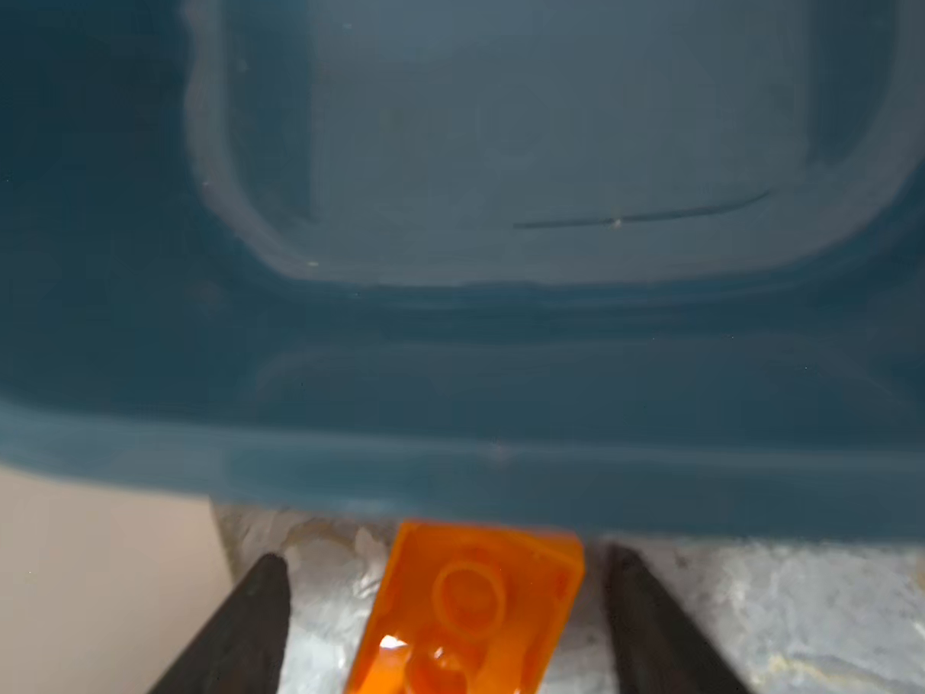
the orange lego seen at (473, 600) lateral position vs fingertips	right: 0.3 inches
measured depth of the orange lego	3.5 inches
